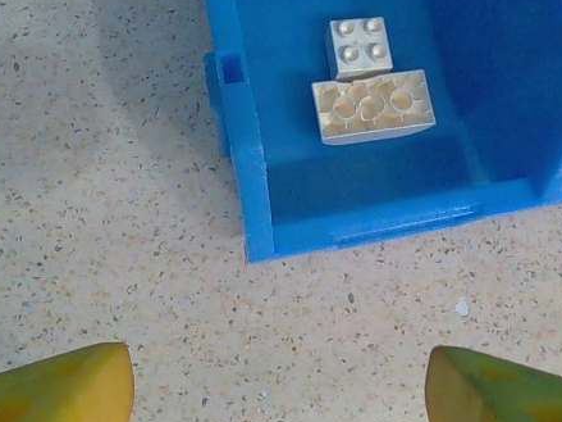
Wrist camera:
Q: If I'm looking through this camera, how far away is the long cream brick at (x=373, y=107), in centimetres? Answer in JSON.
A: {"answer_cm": 27.2}
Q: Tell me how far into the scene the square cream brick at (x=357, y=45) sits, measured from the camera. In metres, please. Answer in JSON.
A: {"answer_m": 0.278}
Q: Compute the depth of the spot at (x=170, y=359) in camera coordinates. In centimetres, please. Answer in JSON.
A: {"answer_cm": 26.6}
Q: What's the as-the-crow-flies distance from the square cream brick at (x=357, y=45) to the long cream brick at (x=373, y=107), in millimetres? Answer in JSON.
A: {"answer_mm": 37}
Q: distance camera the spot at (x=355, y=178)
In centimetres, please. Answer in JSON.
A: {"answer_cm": 28.7}
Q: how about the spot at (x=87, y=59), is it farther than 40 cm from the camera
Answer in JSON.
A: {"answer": false}
